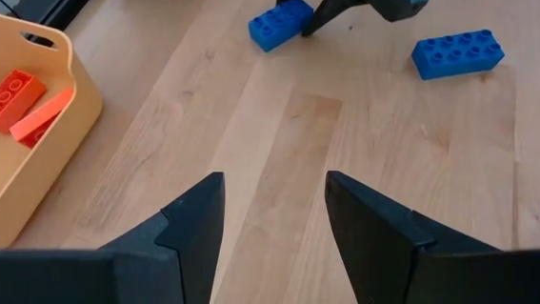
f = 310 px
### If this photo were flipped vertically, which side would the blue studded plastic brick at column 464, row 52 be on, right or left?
Right

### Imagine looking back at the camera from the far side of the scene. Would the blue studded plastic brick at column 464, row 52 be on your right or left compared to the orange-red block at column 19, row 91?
Left

